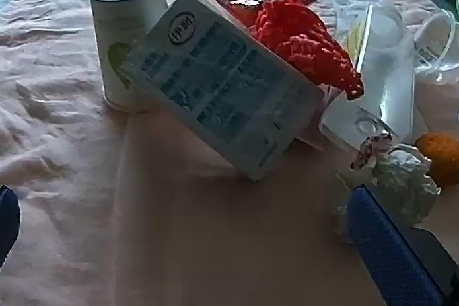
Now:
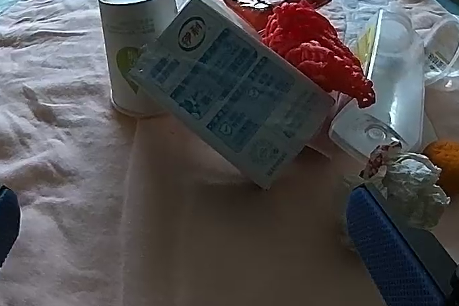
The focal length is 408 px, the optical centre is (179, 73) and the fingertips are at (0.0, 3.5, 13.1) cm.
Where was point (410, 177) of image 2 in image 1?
[399, 167]
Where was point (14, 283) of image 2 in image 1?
[7, 276]
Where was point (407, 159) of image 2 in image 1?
[397, 150]
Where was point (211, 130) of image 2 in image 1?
[201, 122]
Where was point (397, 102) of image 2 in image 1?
[388, 95]
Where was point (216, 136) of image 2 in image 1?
[206, 128]
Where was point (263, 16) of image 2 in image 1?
[253, 13]
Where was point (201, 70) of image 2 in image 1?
[192, 63]
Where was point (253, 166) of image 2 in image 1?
[243, 157]
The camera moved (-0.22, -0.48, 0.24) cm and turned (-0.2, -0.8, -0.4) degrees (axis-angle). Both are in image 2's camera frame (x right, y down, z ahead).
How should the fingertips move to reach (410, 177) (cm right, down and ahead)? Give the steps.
Same point in image 1: (399, 167)
Lens distortion: too large to triangulate
Depth by eye ≈ 18.3 cm
Right of the camera ≈ 12.0 cm
Down from the camera ≈ 5.4 cm
Offset = (right, down, depth) - fingertips = (12.0, 5.4, 18.3) - (0.0, 3.5, 13.1) = (12.0, 1.9, 5.2) cm
Between the fingers? no
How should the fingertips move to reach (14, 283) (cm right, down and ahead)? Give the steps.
Same point in image 1: (7, 276)
Lens distortion: too large to triangulate
Depth by eye ≈ 19.5 cm
Right of the camera ≈ -9.3 cm
Down from the camera ≈ 11.9 cm
Offset = (right, down, depth) - fingertips = (-9.3, 11.9, 19.5) - (0.0, 3.5, 13.1) = (-9.3, 8.4, 6.4) cm
Between the fingers? no
